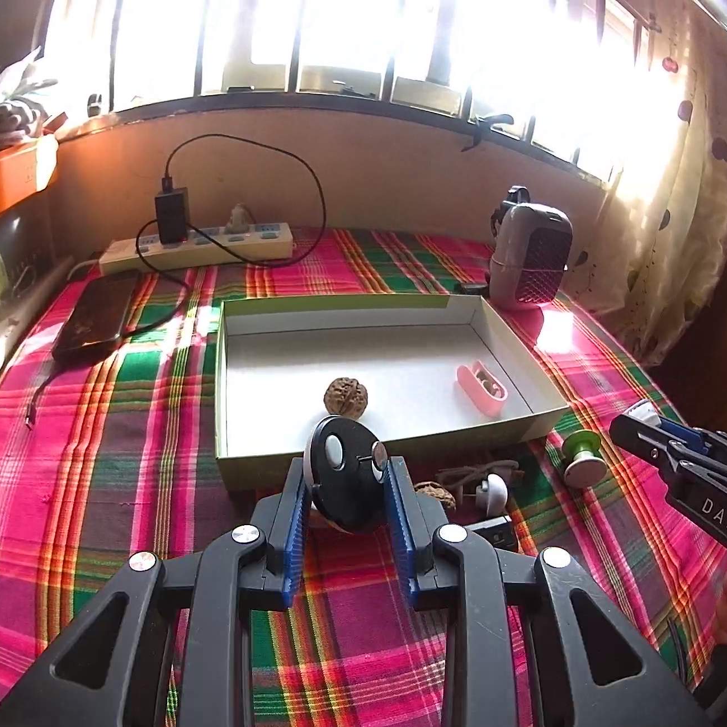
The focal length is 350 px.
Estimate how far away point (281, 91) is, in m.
0.352
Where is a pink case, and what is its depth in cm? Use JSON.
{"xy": [487, 392], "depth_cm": 24.1}
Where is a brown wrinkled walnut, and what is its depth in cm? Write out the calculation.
Pixel: (344, 397)
Endpoints: (325, 392), (367, 402)
Size in pixels = √((367 − 325)² + (402 − 392)²) = 43 px
Real size ≈ 2.7 cm
Distance from the camera = focal length × real size ÷ size in pixels = 350 × 2.7 ÷ 43 = 22.0 cm
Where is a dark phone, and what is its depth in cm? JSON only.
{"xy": [89, 334], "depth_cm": 24.7}
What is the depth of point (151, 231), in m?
0.416
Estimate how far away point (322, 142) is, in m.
0.415
